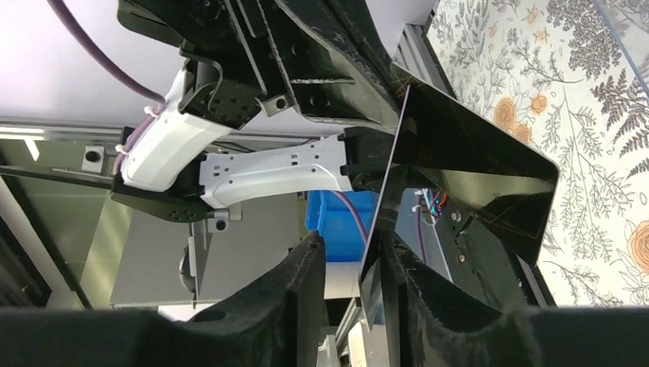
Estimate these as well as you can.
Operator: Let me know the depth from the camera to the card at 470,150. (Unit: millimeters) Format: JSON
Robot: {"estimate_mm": 146}
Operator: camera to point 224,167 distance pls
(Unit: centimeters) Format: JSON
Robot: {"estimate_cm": 53.7}
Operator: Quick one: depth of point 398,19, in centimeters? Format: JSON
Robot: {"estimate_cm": 72.9}
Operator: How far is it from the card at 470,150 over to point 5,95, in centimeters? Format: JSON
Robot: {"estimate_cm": 89.7}
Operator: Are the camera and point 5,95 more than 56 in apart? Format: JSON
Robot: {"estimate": false}
